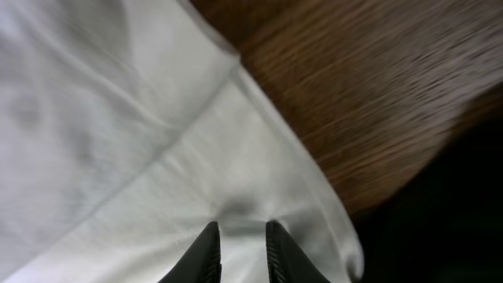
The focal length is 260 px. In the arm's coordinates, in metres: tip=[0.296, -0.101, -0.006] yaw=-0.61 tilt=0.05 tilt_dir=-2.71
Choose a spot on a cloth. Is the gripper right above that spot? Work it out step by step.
Cloth: at (151, 148)
Where the gripper would land: (249, 223)
Error right in the image ≈ -0.034 m
Error up in the image ≈ 0.031 m
Image right, in the arm's axes = (cos(yaw), sin(yaw)) = (cos(-0.61), sin(-0.61)) = (0.820, -0.573)
Image up, in the arm's axes = (-sin(yaw), cos(yaw)) = (0.573, 0.820)
Move = error right * image right + error up * image up = -0.034 * (0.820, -0.573) + 0.031 * (0.573, 0.820) = (-0.010, 0.045) m
Goal = tip + move = (0.296, -0.101) + (-0.010, 0.045) = (0.286, -0.056) m
Length of the move = sqrt((-0.010)^2 + 0.045^2) = 0.046 m
Lined up (within 0.02 m)? 0.046 >= 0.02, so no
